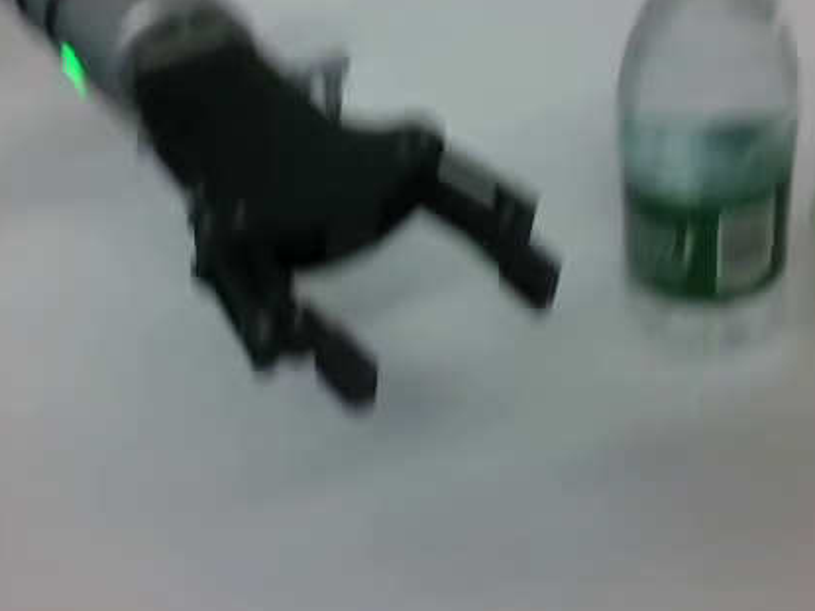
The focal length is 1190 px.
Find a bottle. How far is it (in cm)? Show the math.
Position in the image: (707, 138)
Opposite edges: (619, 86), (796, 86)
Size in the image = 796 - 619 = 177 px
True size ≈ 5.5 cm
Distance from the camera = focal length × true size / size in the image = 1190 × 5.5 / 177 = 37.0 cm
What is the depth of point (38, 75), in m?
0.693
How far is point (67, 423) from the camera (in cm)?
47.6
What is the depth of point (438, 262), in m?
0.514
